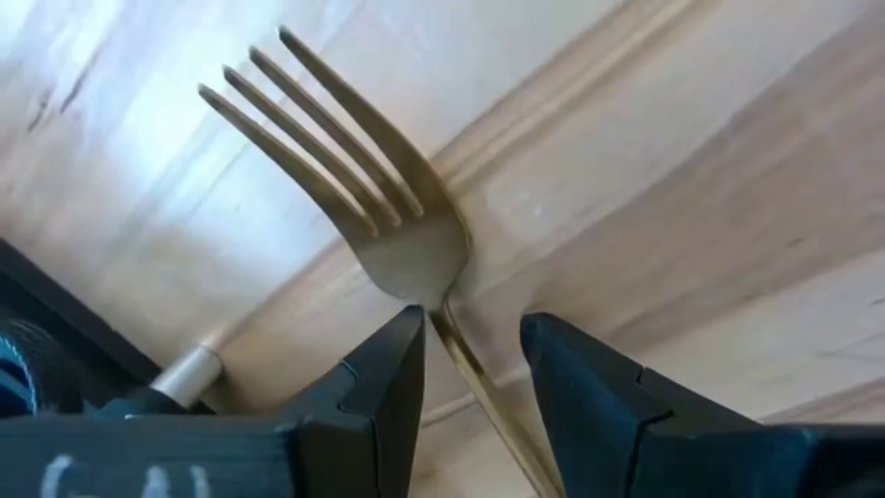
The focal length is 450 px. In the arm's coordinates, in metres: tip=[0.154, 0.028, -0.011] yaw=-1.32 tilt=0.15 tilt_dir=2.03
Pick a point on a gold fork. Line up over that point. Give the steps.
Gold fork: at (364, 194)
Spot straight below the gripper: (489, 312)
Error right in the image ≈ -0.031 m
Error up in the image ≈ 0.031 m
Image right, in the arm's axes = (cos(yaw), sin(yaw)) = (cos(-1.32), sin(-1.32)) = (0.248, -0.969)
Image up, in the arm's axes = (-sin(yaw), cos(yaw)) = (0.969, 0.248)
Move = error right × image right + error up × image up = -0.031 × (0.248, -0.969) + 0.031 × (0.969, 0.248) = (0.022, 0.038) m
Goal = tip + move = (0.154, 0.028) + (0.022, 0.038) = (0.176, 0.066) m
Distance to move = √(0.022² + 0.038²) = 0.044 m
Already lined up (within 0.02 m)? 0.044 ≥ 0.02, so no
